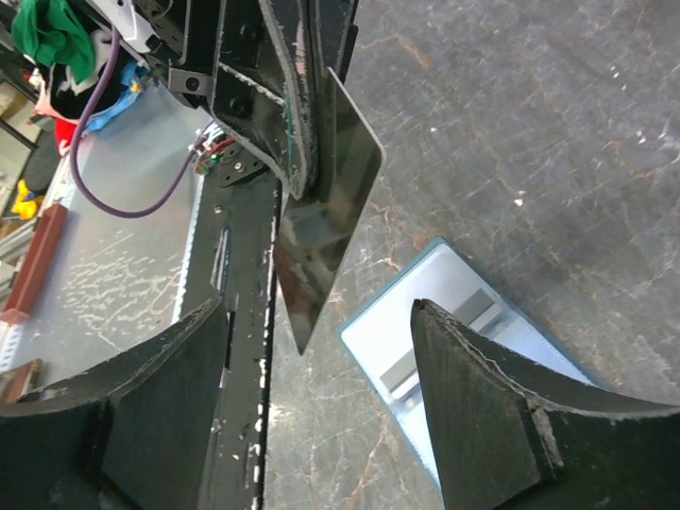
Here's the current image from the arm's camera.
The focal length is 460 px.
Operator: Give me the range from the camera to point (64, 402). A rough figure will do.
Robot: approx. 7 cm
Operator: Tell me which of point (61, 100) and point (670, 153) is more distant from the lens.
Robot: point (61, 100)
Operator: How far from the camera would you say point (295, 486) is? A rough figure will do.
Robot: approx. 31 cm
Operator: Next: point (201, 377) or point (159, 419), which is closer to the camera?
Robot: point (159, 419)
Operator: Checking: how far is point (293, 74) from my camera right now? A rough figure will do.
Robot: approx. 15 cm
